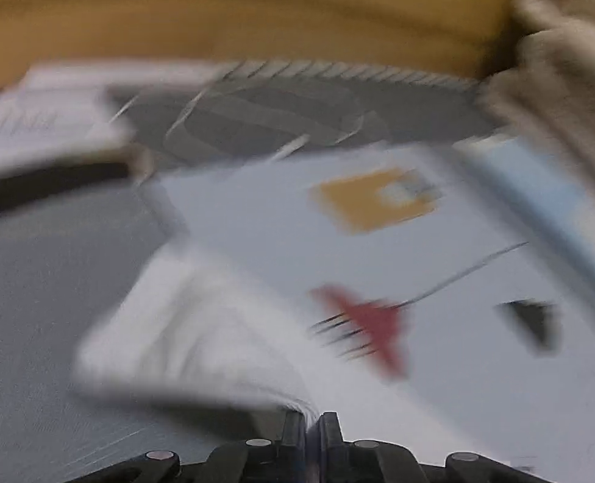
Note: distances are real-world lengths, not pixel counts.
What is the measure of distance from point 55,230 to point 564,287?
18.51 inches

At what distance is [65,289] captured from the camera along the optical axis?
253 mm

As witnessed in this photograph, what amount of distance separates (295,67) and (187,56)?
14.7cm

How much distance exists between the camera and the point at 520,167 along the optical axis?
56.2cm

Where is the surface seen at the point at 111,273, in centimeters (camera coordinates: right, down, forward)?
(-11.8, 1.8, 27.1)

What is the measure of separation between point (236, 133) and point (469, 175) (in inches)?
10.97

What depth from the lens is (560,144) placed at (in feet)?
2.101

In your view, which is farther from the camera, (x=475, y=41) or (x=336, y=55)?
(x=475, y=41)

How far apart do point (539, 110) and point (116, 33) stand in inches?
25.19

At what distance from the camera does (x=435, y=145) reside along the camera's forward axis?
21.33 inches

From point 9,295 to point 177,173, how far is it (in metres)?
0.168

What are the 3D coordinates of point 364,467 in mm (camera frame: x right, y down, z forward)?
(16, 53, 97)

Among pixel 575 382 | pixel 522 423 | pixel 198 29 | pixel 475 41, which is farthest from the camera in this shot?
pixel 475 41

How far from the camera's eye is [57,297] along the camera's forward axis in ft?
0.809

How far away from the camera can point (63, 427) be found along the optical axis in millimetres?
192

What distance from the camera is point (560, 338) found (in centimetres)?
35.3

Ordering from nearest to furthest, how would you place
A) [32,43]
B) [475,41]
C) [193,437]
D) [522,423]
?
[193,437], [522,423], [32,43], [475,41]

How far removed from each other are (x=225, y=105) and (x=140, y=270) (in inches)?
9.42

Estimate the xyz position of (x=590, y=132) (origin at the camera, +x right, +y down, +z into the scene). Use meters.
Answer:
(0.457, -0.192, 0.600)

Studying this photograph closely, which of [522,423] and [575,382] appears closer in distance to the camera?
[522,423]

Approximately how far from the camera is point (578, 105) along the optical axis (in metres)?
0.609

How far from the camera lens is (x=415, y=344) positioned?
0.977 ft

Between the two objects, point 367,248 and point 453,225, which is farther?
point 453,225
